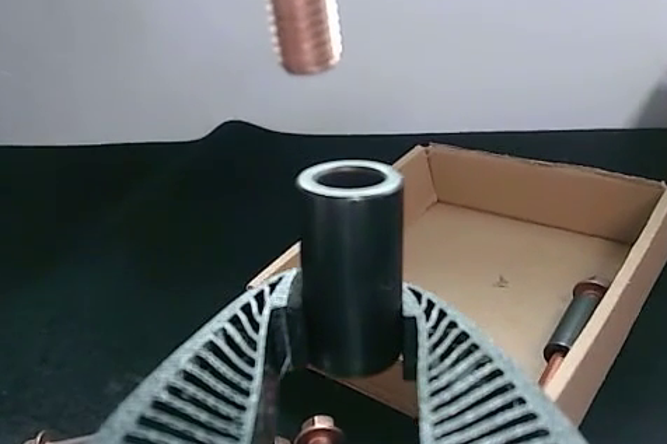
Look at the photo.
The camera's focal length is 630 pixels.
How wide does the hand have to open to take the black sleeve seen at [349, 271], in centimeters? 1.9 centimeters
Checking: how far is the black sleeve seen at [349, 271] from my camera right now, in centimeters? 11.7 centimeters
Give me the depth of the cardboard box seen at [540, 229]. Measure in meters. 0.370 meters
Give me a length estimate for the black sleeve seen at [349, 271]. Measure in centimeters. 4.2 centimeters
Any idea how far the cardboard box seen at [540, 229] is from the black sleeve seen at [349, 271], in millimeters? 275 millimeters
